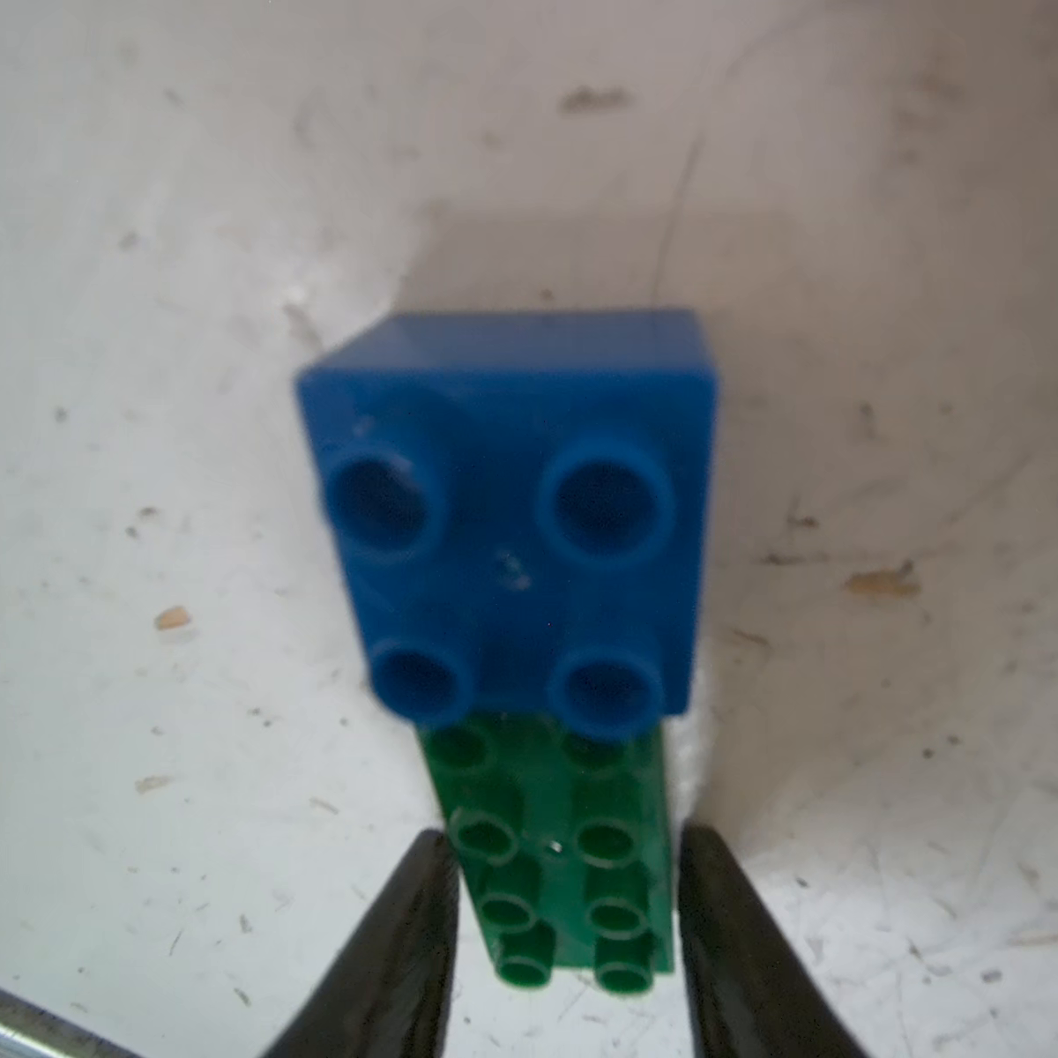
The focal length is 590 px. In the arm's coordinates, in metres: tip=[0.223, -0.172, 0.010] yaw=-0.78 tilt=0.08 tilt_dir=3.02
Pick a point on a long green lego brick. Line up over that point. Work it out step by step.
Long green lego brick: at (554, 853)
Spot straight below the gripper: (567, 862)
Error right in the picture ≈ -0.001 m
Error up in the picture ≈ 0.014 m
Picture right, in the arm's axes = (cos(yaw), sin(yaw)) = (cos(-0.78), sin(-0.78)) = (0.711, -0.703)
Picture up, in the arm's axes = (-sin(yaw), cos(yaw)) = (0.703, 0.711)
Move = error right · picture right + error up · picture up = -0.001 · (0.711, -0.703) + 0.014 · (0.703, 0.711) = (0.009, 0.011) m
New position = tip + move = (0.223, -0.172) + (0.009, 0.011) = (0.232, -0.161) m
Distance to move = √(0.009² + 0.011²) = 0.014 m
Lined up to begin with (within 0.02 m)? 0.014 < 0.02, so yes
